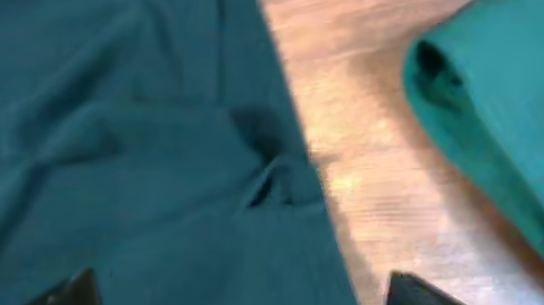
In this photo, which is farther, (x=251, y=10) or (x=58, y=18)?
(x=58, y=18)

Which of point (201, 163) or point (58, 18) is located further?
point (58, 18)

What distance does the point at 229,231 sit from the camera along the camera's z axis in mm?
217

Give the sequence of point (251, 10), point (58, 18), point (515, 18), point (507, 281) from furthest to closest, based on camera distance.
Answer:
point (58, 18), point (251, 10), point (507, 281), point (515, 18)

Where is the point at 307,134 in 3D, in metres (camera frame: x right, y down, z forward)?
(0.020, -0.010, 0.214)

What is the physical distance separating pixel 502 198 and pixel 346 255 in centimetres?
8.1

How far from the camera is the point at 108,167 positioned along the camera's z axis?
232 mm

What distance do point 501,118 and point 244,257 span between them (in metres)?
0.15

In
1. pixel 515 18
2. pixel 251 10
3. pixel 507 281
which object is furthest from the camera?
pixel 251 10

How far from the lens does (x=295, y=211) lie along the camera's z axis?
0.21 meters

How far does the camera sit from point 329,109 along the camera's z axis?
212 mm

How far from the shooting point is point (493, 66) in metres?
0.16

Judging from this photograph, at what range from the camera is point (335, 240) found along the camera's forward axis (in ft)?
0.68

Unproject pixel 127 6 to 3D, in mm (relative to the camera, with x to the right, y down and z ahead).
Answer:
(-94, -95, 234)

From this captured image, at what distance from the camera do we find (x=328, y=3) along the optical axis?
0.21 metres

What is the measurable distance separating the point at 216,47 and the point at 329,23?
6.9 cm

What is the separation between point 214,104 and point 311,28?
0.238ft

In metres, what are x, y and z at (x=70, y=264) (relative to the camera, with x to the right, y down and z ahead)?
(-0.132, 0.074, 0.234)

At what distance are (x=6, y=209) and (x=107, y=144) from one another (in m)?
0.09

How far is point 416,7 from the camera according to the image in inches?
8.13

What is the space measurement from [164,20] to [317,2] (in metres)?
0.10

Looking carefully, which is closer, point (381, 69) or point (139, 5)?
point (381, 69)

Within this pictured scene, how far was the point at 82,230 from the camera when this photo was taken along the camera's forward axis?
0.766 feet
